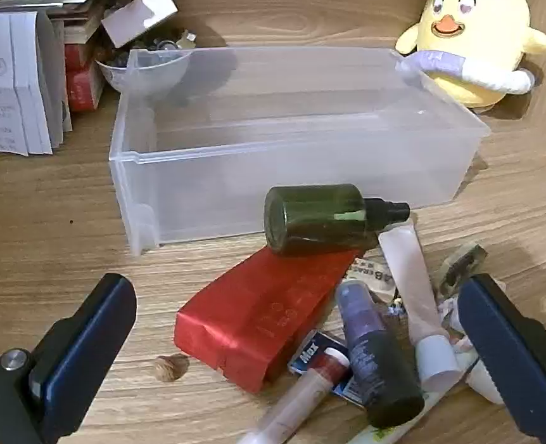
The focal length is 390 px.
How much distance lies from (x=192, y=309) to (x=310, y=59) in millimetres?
258

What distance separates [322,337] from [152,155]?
13.3cm

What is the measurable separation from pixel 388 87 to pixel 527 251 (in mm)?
215

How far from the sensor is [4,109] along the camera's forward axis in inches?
10.63

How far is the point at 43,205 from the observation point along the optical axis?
0.267 m

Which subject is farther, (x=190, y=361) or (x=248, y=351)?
(x=190, y=361)

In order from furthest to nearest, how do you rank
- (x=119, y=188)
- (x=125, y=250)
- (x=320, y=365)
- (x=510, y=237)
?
(x=510, y=237) > (x=125, y=250) > (x=119, y=188) > (x=320, y=365)

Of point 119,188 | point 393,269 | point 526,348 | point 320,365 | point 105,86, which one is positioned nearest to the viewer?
point 526,348

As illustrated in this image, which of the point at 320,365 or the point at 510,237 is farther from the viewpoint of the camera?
the point at 510,237

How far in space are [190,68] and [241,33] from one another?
149mm

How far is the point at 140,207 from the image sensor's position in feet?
0.716

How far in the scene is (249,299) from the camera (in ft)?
0.652

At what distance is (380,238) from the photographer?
10.05 inches

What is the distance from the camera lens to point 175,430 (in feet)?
0.550

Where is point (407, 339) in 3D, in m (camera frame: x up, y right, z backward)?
(-0.071, 0.077, -0.211)

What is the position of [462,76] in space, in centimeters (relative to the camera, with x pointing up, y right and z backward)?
(14.8, 19.9, -35.2)

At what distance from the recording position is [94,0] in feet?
0.956

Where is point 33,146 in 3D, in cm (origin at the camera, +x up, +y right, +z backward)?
(6.0, -21.7, -29.8)

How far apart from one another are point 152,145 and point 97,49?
0.434ft

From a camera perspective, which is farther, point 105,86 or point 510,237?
point 105,86

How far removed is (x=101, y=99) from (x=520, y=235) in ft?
1.430

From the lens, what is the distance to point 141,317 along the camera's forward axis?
212 mm

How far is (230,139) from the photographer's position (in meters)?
0.344
